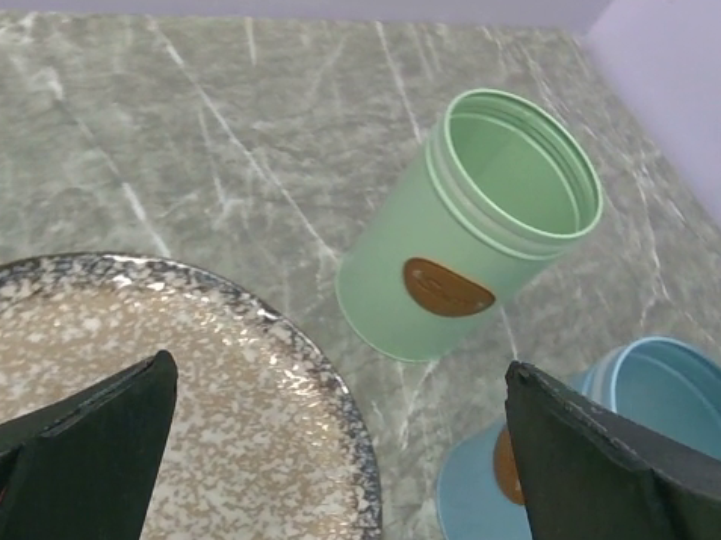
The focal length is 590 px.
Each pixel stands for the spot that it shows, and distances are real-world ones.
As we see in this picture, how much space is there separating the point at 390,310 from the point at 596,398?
0.495 ft

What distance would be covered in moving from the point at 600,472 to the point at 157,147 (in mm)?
403

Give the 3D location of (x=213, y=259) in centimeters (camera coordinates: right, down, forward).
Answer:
(-9.8, -0.7, 39.7)

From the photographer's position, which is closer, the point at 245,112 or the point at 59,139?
the point at 59,139

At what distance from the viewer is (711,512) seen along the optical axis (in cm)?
6.0

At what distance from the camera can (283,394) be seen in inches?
13.92

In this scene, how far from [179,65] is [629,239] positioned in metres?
0.462

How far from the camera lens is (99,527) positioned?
10.6cm

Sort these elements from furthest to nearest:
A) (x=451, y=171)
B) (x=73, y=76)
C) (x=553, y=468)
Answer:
(x=73, y=76) → (x=451, y=171) → (x=553, y=468)

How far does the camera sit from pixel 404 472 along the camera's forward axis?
1.207 feet

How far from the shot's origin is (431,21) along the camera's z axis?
2.229 feet

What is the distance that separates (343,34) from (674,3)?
1.473 feet

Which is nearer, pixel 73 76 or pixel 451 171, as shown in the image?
pixel 451 171

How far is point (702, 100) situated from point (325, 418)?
2.197 ft

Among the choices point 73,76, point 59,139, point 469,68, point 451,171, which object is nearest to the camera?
point 451,171

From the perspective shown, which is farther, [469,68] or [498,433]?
[469,68]

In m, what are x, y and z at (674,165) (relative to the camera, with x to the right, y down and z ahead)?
(0.393, -0.130, 0.741)

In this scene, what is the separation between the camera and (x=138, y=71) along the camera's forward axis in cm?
45.8

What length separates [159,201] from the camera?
1.325 ft

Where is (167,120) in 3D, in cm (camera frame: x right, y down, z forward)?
(-14.4, -11.1, 44.4)

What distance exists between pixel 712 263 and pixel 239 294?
1.804ft

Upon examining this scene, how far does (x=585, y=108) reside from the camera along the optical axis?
0.722 metres

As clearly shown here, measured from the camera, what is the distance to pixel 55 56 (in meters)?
0.435
